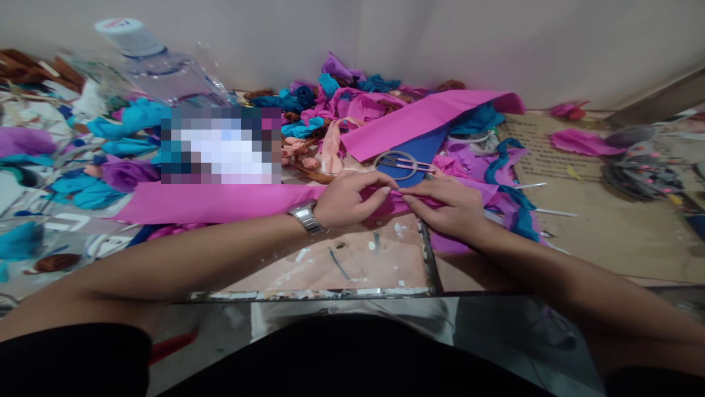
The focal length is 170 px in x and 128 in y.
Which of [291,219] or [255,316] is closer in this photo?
[291,219]

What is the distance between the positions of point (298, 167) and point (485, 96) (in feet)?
1.378

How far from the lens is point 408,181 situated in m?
0.337

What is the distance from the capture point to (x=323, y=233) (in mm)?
287

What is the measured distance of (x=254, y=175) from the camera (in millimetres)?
260

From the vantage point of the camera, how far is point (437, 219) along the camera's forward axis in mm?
238

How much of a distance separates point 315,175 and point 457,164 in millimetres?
289

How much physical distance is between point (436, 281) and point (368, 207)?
188 mm

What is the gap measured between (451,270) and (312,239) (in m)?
0.230

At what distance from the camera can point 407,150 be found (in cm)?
35.5

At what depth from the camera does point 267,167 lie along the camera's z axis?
0.898 ft

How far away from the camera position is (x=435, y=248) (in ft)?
0.945

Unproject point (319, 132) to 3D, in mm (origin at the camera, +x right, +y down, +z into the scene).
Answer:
(-79, -194, 374)

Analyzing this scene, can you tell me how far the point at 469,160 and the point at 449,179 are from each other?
0.457 feet

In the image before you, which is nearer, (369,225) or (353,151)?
(369,225)

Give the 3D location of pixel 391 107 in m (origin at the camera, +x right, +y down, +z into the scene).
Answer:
(0.075, -0.257, 0.361)

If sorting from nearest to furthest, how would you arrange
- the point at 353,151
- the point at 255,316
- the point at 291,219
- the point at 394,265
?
the point at 291,219, the point at 394,265, the point at 353,151, the point at 255,316

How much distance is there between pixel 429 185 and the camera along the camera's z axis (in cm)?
23.7

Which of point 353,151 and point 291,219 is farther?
point 353,151

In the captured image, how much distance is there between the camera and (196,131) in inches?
8.39

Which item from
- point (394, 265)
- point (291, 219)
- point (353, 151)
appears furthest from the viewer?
point (353, 151)

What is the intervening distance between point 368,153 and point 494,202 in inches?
10.23

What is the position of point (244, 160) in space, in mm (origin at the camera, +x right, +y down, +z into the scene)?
(-162, -76, 251)
